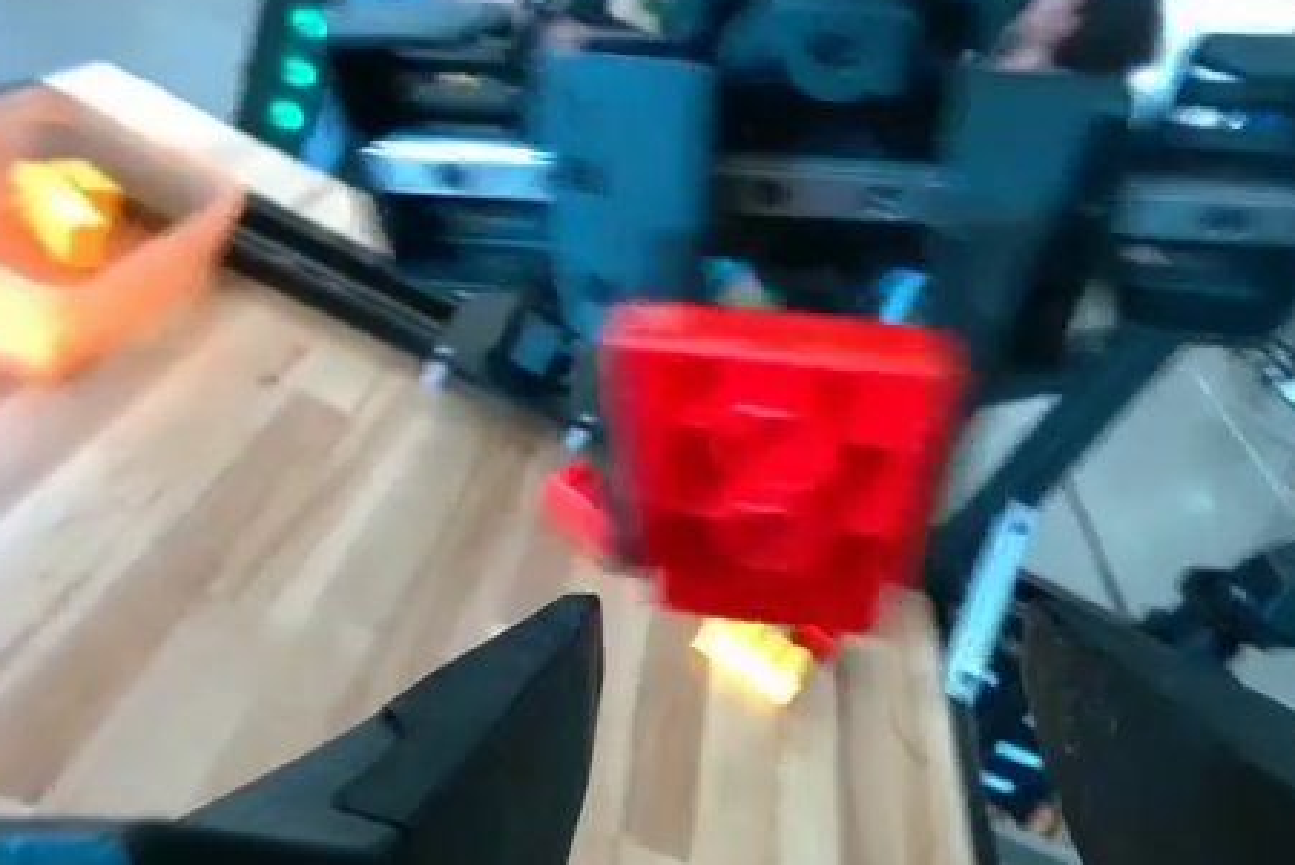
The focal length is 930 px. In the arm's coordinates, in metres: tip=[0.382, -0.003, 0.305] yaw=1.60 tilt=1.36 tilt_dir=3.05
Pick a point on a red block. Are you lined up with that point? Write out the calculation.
Red block: pixel (782, 412)
Where the gripper would land if lowered vertically: below the image
Error right in the image ~ -0.017 m
Error up in the image ~ 0.010 m
Image right, in the arm's axes = (cos(yaw), sin(yaw)) = (cos(1.60), sin(1.60)) = (-0.029, 1.000)
Image up, in the arm's axes = (-sin(yaw), cos(yaw)) = (-1.000, -0.029)
Move = error right * image right + error up * image up = -0.017 * (-0.029, 1.000) + 0.010 * (-1.000, -0.029) = (-0.010, -0.017) m
Target = tip + move = (0.382, -0.003) + (-0.010, -0.017) = (0.372, -0.020) m
Length of the move = sqrt((-0.010)**2 + (-0.017)**2) = 0.01972 m
Lined up (within 0.02 m)? 0.01972 < 0.02, so yes
